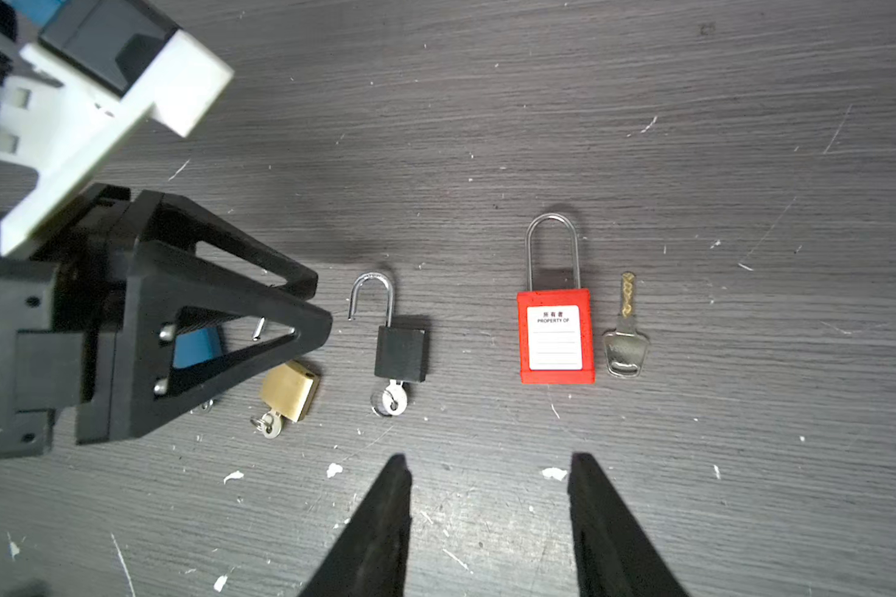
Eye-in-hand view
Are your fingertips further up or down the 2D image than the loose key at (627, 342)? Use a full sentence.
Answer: The fingertips are further down in the 2D image.
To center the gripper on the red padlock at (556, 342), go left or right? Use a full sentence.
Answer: In this image, the red padlock at (556, 342) sits on the gripper's right.
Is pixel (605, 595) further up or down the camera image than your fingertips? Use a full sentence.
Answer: Pixel (605, 595) is further down in the camera image.
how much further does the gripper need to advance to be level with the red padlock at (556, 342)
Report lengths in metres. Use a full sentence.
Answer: In the pointing direction, the distance still to close between the jaws and the red padlock at (556, 342) is 0.107 m.
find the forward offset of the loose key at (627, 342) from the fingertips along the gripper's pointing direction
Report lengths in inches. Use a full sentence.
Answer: In the gripper's forward direction, the gap from the tips to the loose key at (627, 342) measures 4.4 in.
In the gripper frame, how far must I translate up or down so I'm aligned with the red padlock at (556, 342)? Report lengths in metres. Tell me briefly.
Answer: It's 0.053 m down in the gripper's frame.
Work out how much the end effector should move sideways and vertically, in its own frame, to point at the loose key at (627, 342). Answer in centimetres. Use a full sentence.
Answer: It's 7.6 cm right and 5.9 cm down in the gripper's frame.
